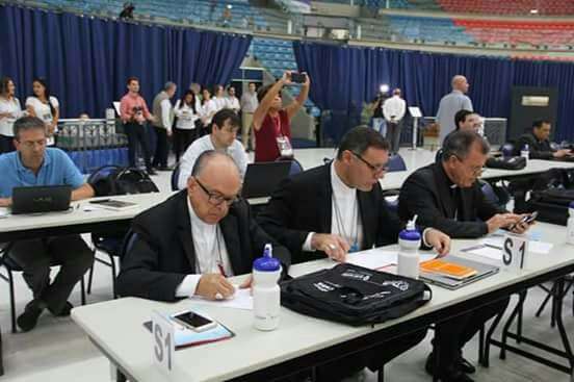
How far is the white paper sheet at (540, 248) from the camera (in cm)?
258.2
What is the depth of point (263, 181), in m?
3.705
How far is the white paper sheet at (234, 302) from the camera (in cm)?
175.2
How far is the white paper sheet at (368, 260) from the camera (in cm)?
226.3
